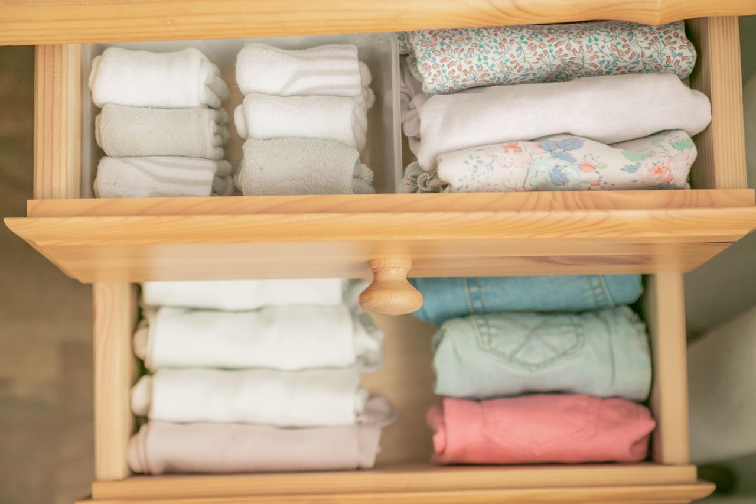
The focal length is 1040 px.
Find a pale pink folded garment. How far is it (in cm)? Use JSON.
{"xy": [258, 445], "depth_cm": 77.1}
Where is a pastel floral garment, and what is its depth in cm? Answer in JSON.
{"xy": [543, 53], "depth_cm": 66.3}
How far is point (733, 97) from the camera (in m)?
0.644
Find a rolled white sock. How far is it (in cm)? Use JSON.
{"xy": [156, 78], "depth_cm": 67.8}
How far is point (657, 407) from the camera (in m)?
0.777
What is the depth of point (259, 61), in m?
0.680
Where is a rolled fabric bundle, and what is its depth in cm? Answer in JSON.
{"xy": [559, 112], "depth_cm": 64.7}
